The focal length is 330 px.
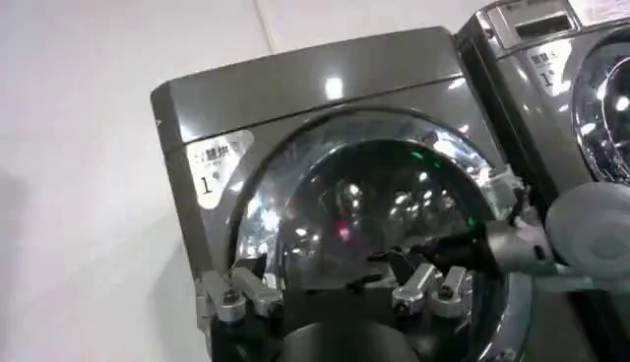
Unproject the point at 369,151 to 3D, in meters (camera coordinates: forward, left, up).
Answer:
(0.581, -0.096, 0.059)

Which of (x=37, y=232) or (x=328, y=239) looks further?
(x=37, y=232)

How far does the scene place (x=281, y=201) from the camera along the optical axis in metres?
0.529

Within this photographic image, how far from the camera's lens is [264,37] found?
127.7 cm

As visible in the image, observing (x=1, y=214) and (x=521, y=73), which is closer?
(x=521, y=73)

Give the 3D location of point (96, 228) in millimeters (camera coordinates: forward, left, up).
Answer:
(1035, 703, -140)

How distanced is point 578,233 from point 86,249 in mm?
1216

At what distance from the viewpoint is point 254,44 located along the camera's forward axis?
1264 mm

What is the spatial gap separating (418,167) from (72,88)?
47.74 inches

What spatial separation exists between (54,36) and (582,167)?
165.1 cm

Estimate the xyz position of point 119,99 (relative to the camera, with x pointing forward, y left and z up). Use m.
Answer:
(1.144, 0.696, 0.303)

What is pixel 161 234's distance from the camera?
1.056 m

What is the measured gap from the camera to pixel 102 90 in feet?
3.754

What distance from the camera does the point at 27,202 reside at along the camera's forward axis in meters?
1.028

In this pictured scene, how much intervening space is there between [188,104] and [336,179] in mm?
280

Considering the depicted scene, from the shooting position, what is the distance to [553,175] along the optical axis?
0.648 meters

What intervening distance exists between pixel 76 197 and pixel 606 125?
145.6 centimetres

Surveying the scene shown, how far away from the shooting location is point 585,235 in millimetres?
316

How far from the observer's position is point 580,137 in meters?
0.669

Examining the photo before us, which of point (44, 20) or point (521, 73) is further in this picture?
point (44, 20)

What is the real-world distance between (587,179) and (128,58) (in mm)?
1416
